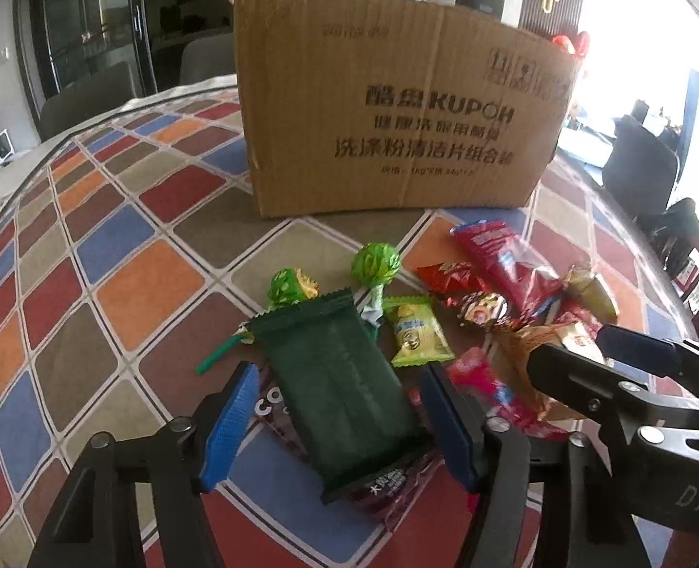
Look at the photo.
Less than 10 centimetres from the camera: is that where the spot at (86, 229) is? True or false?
false
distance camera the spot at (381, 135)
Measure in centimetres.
about 16.0 centimetres
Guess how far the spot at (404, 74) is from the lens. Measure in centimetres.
about 12.9 centimetres
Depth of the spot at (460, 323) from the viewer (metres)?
about 0.158 metres
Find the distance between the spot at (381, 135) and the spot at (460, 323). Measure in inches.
about 4.6 inches
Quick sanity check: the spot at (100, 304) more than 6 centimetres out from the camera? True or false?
true
